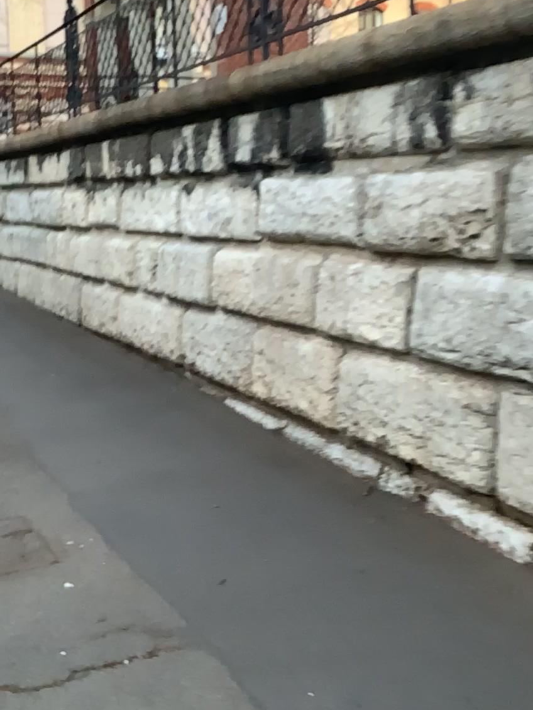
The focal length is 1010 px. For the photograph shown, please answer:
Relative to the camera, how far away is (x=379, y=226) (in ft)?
15.3

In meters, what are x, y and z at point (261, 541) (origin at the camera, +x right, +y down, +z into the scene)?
(-0.02, 0.72, 3.96)

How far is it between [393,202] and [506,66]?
0.89m

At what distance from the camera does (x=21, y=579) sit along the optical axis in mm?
3561

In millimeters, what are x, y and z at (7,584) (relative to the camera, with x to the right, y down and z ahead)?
(-888, 782, 3520)

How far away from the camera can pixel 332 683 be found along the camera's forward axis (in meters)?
2.89

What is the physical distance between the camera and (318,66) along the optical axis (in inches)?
189

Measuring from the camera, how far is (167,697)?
280cm

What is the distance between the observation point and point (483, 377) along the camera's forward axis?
13.1 ft

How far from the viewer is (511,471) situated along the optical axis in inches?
152

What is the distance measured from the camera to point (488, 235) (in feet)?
13.1

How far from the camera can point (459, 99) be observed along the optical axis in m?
4.14

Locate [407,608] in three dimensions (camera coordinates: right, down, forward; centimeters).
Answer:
(46, 82, 337)
